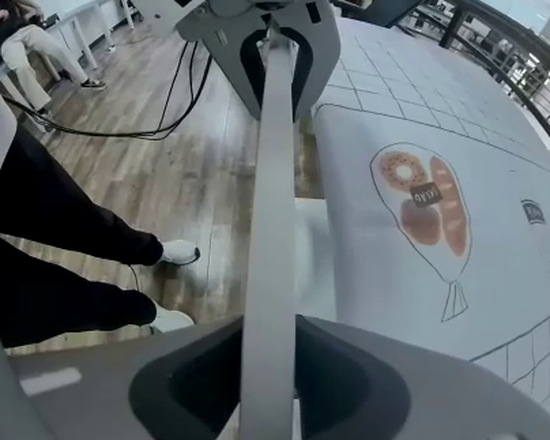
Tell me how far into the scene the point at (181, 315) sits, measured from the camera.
78 centimeters from the camera.
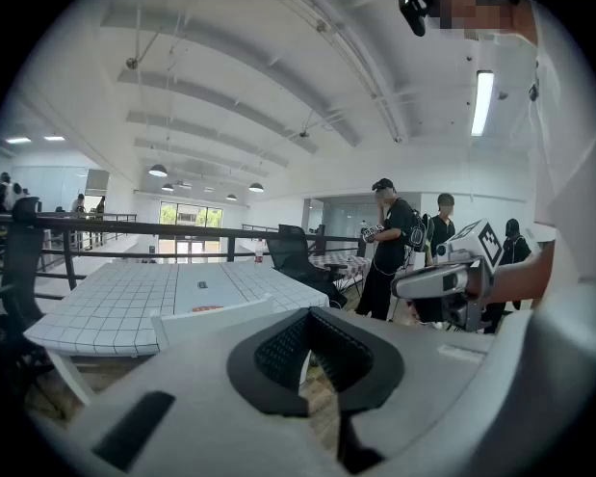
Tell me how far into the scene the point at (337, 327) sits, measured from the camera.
8 centimeters from the camera.
